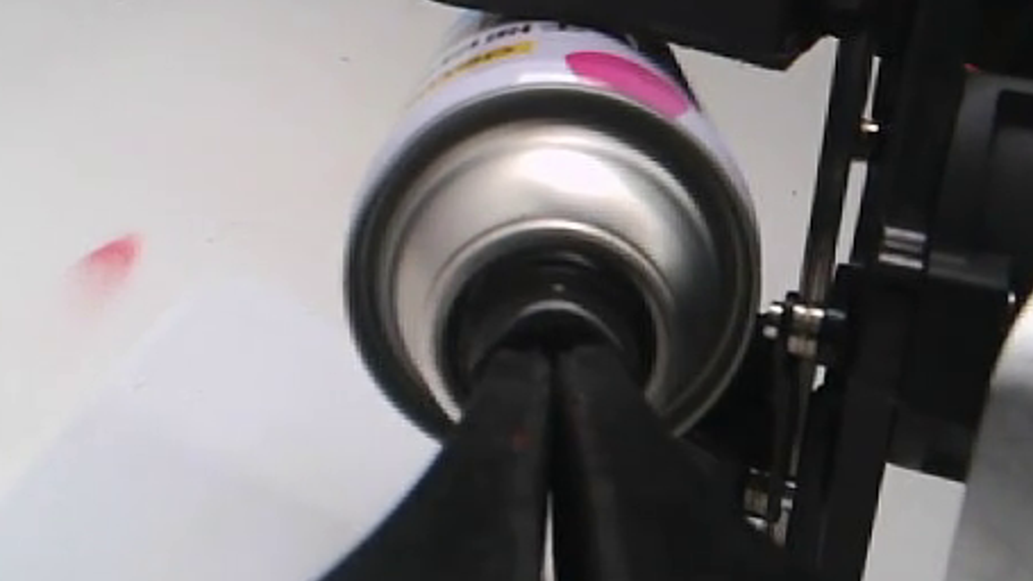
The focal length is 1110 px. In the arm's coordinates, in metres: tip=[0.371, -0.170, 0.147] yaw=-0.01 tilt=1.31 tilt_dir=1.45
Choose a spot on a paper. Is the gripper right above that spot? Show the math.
Paper: pixel (119, 525)
Going straight down, the gripper lands: below the image
Error right in the image ≈ -0.047 m
Error up in the image ≈ 0.108 m
Image right, in the arm's axes = (cos(yaw), sin(yaw)) = (cos(-0.01), sin(-0.01)) = (1.000, -0.010)
Image up, in the arm's axes = (-sin(yaw), cos(yaw)) = (0.010, 1.000)
Move = error right * image right + error up * image up = -0.047 * (1.000, -0.010) + 0.108 * (0.010, 1.000) = (-0.046, 0.108) m
Target = tip + move = (0.371, -0.170) + (-0.046, 0.108) = (0.325, -0.062) m
Distance to move = sqrt((-0.046)^2 + 0.108^2) = 0.117 m
Lined up (within 0.02 m)? 0.117 >= 0.02, so no
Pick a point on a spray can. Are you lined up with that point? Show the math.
Spray can: pixel (559, 216)
Going straight down, the gripper lands: below the image
Error right in the image ≈ -0.003 m
Error up in the image ≈ 0.033 m
Image right, in the arm's axes = (cos(yaw), sin(yaw)) = (cos(-0.01), sin(-0.01)) = (1.000, -0.010)
Image up, in the arm's axes = (-sin(yaw), cos(yaw)) = (0.010, 1.000)
Move = error right * image right + error up * image up = -0.003 * (1.000, -0.010) + 0.033 * (0.010, 1.000) = (-0.003, 0.033) m
Target = tip + move = (0.371, -0.170) + (-0.003, 0.033) = (0.368, -0.137) m
Distance to move = sqrt((-0.003)^2 + 0.033^2) = 0.033 m
Lined up (within 0.02 m)? 0.033 >= 0.02, so no
